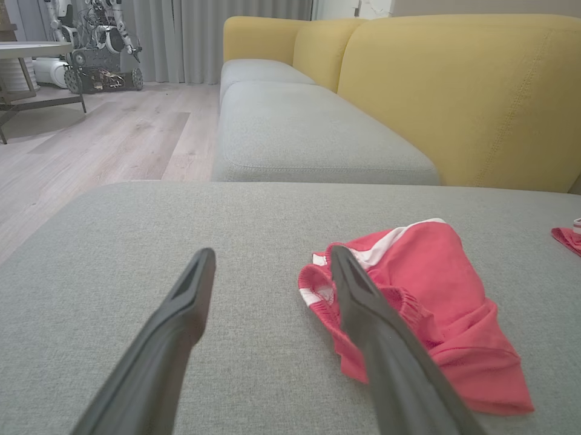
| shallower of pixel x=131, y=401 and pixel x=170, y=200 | pixel x=131, y=401 |
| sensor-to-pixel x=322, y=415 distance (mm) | 201 |
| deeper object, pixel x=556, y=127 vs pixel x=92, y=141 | pixel x=92, y=141 |
